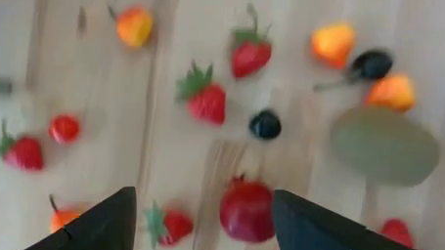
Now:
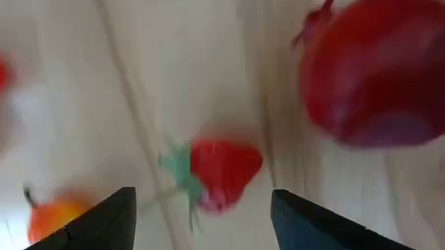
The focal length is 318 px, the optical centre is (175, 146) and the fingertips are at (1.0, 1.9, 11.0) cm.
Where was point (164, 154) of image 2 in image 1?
[148, 207]
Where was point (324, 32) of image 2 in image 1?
[234, 191]
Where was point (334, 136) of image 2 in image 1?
[226, 231]
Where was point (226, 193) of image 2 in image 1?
[174, 239]
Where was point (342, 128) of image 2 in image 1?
[230, 230]
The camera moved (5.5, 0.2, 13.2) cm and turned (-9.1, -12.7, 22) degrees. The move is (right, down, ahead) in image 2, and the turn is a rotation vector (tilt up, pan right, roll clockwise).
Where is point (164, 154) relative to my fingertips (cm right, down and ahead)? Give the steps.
Same point in image 1: (148, 207)
Lens distortion: small
Corrected for the turn = (148, 207) rotated by (9.1, 12.7, -22) degrees = (232, 149)
Disparity in x = 232 - 164 = 68 px
Pixels from centre = 232 - 175 = 57 px
Depth = (focal length * move right - pixels from centre * move ahead) / disparity = (318 * 5.5 - 57 * 13.2) / 68 = (1749 - 752.4) / 68 = 996.6 / 68 = 14.7 cm
Right of the camera = (x - centre x) * depth / focal length = (164 - 175) * 14.7 / 318 = -0.5 cm
Down from the camera = (y - centre y) * depth / focal length = (154 - 146) * 14.7 / 318 = 0.4 cm
From the fingertips = (right, down, depth) - fingertips = (-0.5, 0.4, 14.7) - (1.0, 1.9, 11.0) = (-1.5, -1.5, 3.7) cm
Between the fingers? no
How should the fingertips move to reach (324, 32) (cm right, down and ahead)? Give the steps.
Same point in image 1: (234, 191)
Lens distortion: small
Corrected for the turn = (234, 191) rotated by (9.1, 12.7, -22) degrees = (313, 102)
Disparity in y = 102 - 32 = 70 px
Pixels from centre = 102 - 146 = -44 px
Depth = (focal length * move down - pixels from centre * move ahead) / disparity = (318 * 0.2 - (-44) * 13.2) / 70 = (63.6 - (-580.8)) / 70 = 644.4 / 70 = 9.2 cm
Right of the camera = (x - centre x) * depth / focal length = (324 - 175) * 9.2 / 318 = 4.3 cm
Down from the camera = (y - centre y) * depth / focal length = (32 - 146) * 9.2 / 318 = -3.3 cm
From the fingertips = (right, down, depth) - fingertips = (4.3, -3.3, 9.2) - (1.0, 1.9, 11.0) = (3.3, -5.2, -1.8) cm
Between the fingers? no
